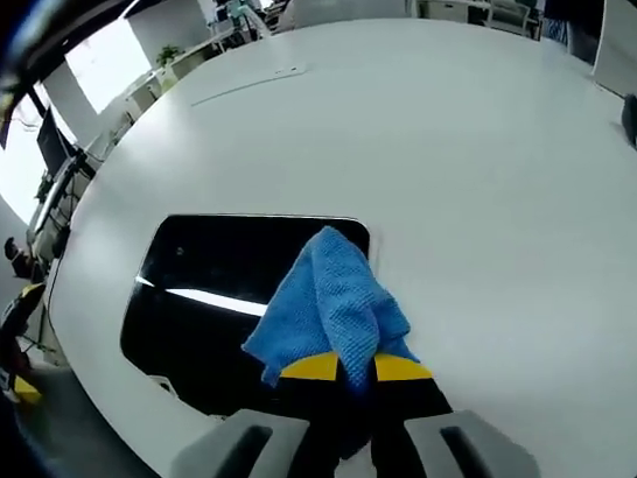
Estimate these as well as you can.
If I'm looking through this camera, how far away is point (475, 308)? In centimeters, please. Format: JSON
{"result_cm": 12.6}

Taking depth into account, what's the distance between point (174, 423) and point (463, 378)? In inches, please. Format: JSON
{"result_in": 8.5}

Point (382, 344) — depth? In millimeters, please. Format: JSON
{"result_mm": 106}

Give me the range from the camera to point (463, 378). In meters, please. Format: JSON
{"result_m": 0.108}

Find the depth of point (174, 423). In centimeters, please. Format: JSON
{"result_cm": 13.0}

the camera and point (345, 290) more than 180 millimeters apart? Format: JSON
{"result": false}

